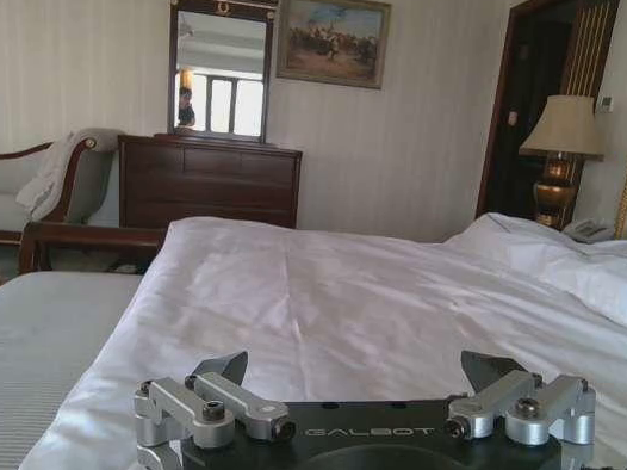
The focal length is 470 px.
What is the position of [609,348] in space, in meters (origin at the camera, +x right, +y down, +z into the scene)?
(0.563, 0.216, 0.859)

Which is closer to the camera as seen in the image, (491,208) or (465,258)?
(465,258)

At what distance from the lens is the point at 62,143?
9.501ft

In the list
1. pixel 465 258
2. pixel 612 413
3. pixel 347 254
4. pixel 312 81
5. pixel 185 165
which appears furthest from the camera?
pixel 312 81

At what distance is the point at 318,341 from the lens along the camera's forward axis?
76.6 cm

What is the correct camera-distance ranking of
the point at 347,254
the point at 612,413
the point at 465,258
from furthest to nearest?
the point at 465,258 > the point at 347,254 > the point at 612,413

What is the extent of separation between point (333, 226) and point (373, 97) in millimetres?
1042

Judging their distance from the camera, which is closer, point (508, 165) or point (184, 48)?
point (184, 48)

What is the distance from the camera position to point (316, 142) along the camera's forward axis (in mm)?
3638

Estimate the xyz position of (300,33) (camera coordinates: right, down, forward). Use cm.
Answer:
(-8.7, -145.0, 344.7)

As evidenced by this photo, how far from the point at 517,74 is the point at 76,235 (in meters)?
3.330

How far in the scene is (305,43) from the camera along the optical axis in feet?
11.368

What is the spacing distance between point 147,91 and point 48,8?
2.545 feet

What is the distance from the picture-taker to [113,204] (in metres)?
3.416

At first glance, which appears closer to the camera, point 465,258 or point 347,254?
point 347,254

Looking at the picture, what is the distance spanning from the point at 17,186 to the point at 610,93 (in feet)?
12.214

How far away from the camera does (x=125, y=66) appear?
334.5 cm

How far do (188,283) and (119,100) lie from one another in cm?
278.3

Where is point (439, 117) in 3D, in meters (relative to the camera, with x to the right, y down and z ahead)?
(1.000, -0.930, 3.726)

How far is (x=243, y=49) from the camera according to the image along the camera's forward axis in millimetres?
3389

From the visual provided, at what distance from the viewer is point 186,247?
4.399 ft

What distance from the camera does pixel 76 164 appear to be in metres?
2.737

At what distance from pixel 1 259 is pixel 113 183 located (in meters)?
0.838
